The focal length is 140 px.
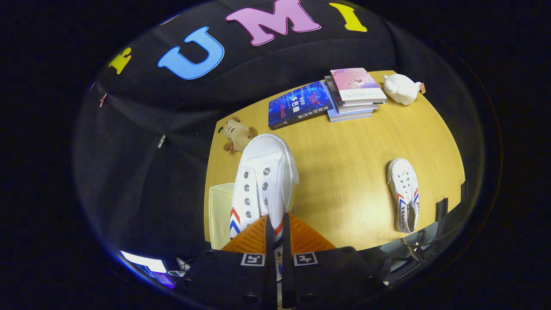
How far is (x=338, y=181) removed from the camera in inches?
15.49

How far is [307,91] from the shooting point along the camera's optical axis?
0.510 m

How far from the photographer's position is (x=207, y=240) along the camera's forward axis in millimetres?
501

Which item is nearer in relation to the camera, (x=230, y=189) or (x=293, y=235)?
(x=293, y=235)

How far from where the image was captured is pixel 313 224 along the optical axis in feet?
1.216

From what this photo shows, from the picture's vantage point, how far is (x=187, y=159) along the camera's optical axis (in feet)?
2.992

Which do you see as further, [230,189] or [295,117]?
[295,117]

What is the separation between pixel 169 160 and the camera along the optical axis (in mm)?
789

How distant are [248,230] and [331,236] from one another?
13.26 inches

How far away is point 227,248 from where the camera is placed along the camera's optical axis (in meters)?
0.077

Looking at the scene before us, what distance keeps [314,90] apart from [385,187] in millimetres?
478

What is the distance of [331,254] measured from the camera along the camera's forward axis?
0.063 metres

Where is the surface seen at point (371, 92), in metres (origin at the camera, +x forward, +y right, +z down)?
(0.347, 0.308, -0.261)

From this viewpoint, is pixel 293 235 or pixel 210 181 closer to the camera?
pixel 293 235

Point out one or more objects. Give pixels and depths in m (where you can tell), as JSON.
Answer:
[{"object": "white canvas shoe", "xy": [262, 181]}, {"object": "blue book", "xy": [299, 105], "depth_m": 0.501}, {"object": "small brown plush", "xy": [236, 134], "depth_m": 0.578}, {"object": "white plush toy", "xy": [401, 88]}, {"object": "cream storage box", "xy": [220, 211], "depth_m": 0.366}, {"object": "wooden table", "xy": [353, 189], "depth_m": 0.362}]

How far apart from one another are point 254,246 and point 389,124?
53.8cm

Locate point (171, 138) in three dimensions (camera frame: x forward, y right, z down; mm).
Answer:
(827, -809, -191)

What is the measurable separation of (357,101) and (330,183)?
0.315 metres
